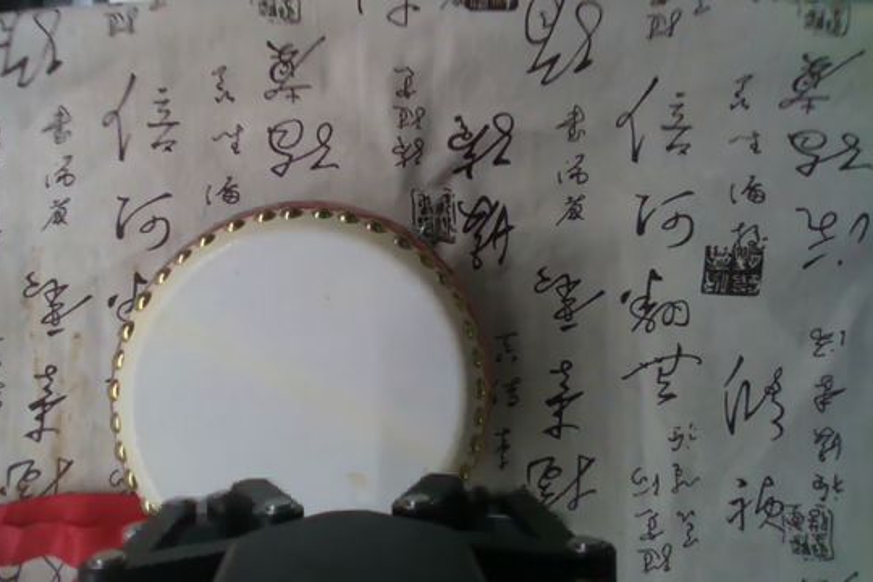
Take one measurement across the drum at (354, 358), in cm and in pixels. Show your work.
Actual size ≈ 15.9 cm
Opposite edges: (113, 358), (485, 358)
Size in pixels = 485 − 113 = 372 px
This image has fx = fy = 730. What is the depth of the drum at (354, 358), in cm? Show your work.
Distance = focal length × actual size ÷ size in pixels = 730 × 15.9 ÷ 372 = 31.2 cm
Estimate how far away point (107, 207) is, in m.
0.424
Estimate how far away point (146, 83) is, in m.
0.423
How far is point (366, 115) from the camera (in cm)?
41.8
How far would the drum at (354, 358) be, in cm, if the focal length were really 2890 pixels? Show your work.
Distance = focal length × actual size ÷ size in pixels = 2890 × 15.9 ÷ 372 = 123.5 cm
